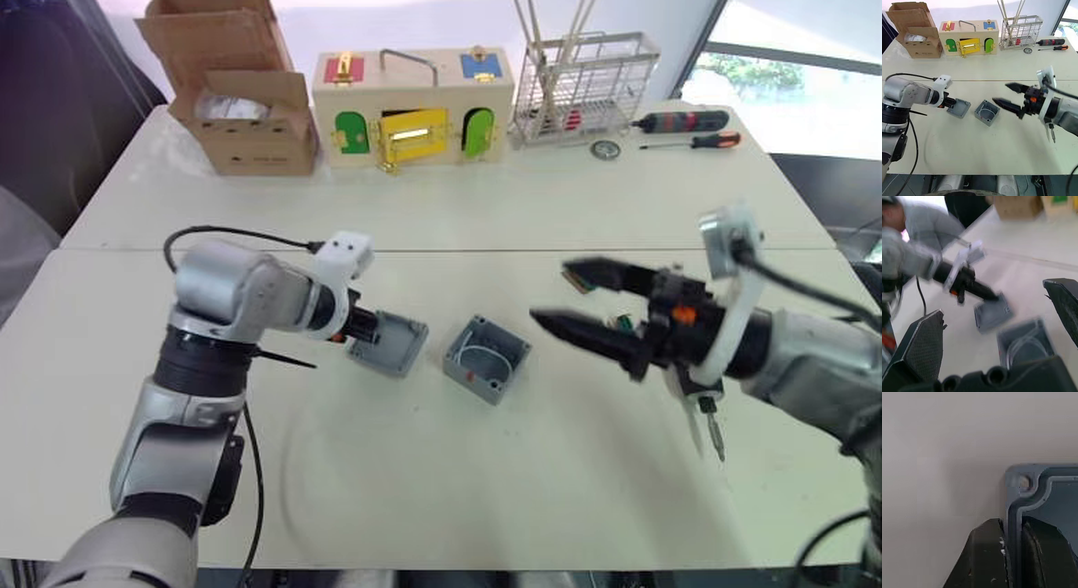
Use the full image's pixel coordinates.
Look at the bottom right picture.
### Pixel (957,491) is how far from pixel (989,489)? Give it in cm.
Just about 0.9cm.

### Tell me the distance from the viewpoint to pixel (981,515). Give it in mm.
I'd say 107mm.

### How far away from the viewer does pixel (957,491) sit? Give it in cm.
The depth is 10.7cm.

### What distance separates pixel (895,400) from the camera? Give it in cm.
Its depth is about 10.5cm.

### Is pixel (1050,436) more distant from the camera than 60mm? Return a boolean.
true

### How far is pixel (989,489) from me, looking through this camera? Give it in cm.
I'd estimate 10.7cm.

